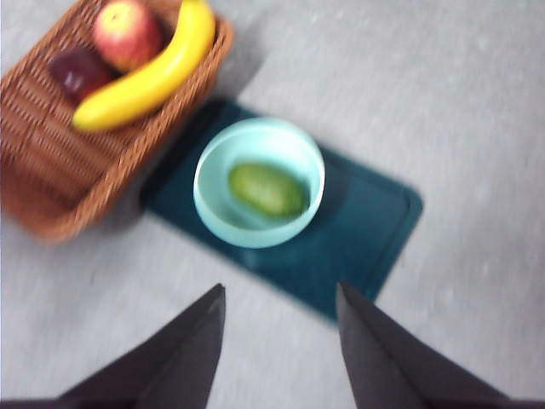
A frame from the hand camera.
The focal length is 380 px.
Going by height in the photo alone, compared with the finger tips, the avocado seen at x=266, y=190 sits higher.
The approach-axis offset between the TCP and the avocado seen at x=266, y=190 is 22.7 cm.
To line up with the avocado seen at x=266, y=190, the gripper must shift left.
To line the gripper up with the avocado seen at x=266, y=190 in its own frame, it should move 1.2 cm left and 4.4 cm down.
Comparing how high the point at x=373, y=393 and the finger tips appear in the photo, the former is lower.
